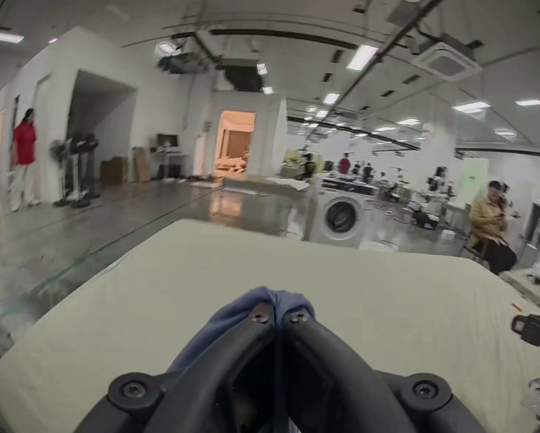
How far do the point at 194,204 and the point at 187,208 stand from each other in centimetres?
38.1

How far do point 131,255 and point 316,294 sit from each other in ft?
2.193

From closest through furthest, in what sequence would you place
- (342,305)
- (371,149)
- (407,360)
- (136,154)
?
1. (407,360)
2. (342,305)
3. (136,154)
4. (371,149)

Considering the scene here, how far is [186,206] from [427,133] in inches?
304.79

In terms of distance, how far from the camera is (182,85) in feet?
17.988

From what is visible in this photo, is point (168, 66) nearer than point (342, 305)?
No

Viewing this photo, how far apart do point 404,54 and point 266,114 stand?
518.6 cm

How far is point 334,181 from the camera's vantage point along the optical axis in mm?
2037

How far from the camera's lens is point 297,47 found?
19.476ft

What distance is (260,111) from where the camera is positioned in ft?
21.003

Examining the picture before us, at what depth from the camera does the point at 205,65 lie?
515.7 cm

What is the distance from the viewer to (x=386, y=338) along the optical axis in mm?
451

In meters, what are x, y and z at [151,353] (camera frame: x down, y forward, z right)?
(0.284, 0.332, -0.247)

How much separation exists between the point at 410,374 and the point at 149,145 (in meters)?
6.317

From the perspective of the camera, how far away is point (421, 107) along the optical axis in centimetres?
574.7

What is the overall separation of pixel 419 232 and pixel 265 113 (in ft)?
18.794

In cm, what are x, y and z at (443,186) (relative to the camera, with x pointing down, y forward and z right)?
(-70.7, 388.2, 418.3)

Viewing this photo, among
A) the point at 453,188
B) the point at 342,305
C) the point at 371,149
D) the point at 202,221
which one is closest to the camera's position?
the point at 342,305

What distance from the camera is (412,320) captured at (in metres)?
0.516

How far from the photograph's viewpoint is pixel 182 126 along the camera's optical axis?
589.5cm

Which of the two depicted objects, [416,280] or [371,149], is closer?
[416,280]

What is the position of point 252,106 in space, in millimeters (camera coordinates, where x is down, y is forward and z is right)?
(-3634, 6359, -620)
